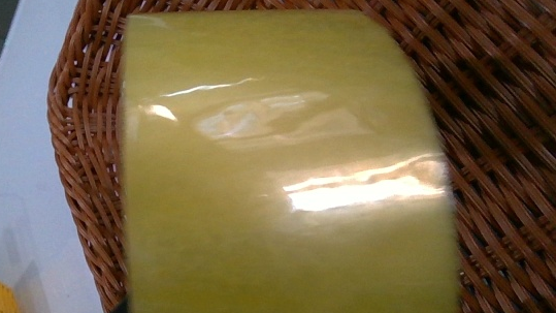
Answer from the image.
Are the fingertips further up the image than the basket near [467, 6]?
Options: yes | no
no

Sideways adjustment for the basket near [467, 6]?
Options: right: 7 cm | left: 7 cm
right: 7 cm

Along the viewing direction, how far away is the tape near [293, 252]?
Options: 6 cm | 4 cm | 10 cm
6 cm

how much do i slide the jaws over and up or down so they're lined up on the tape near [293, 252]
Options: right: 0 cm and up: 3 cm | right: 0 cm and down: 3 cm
right: 0 cm and up: 3 cm

